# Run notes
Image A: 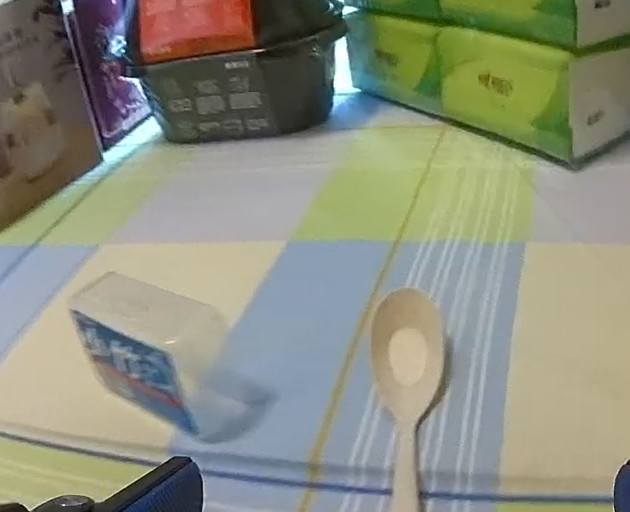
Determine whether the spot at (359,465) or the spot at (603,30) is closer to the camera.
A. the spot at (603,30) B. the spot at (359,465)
B
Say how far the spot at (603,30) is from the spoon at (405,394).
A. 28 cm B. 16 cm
A
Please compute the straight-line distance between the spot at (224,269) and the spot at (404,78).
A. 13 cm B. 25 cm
B
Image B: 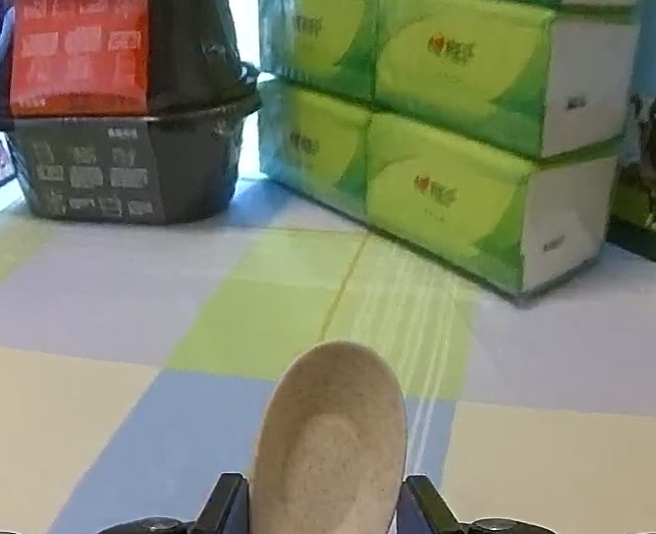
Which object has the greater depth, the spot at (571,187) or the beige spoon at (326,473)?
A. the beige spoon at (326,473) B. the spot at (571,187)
B
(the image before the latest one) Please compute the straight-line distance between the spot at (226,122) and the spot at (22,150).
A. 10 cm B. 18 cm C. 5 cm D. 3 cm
B
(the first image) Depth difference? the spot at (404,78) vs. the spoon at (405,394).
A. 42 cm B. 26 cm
B
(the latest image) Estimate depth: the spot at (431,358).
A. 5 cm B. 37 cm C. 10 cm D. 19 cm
B
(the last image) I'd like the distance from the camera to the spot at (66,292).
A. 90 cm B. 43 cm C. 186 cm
B
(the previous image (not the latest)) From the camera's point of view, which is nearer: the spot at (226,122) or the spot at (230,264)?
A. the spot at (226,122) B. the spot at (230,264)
B
